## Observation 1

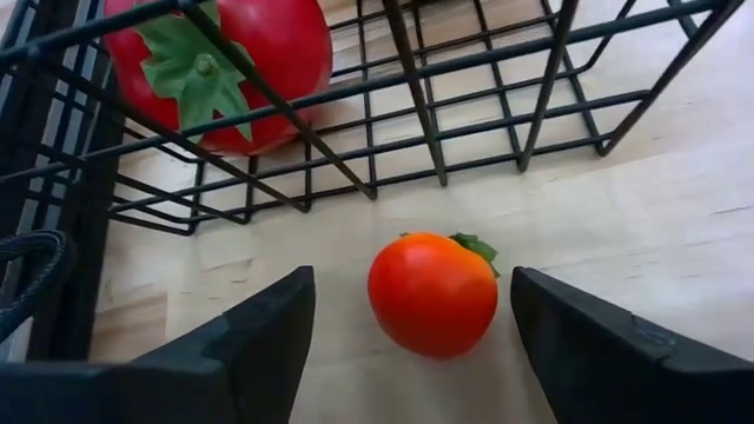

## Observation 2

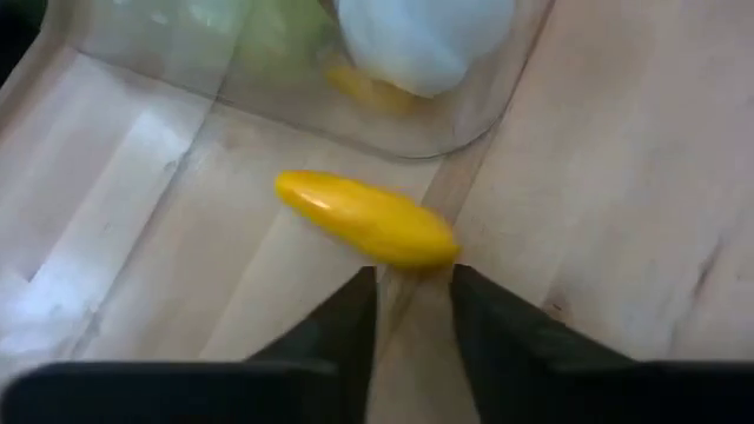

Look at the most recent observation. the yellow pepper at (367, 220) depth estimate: 10.6 cm
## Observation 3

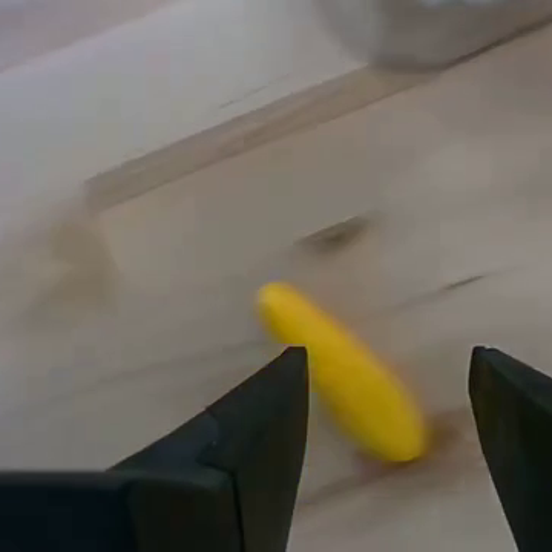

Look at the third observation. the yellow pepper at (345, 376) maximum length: 6.7 cm
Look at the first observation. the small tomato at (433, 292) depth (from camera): 9.1 cm
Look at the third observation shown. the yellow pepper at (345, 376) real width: 2.0 cm
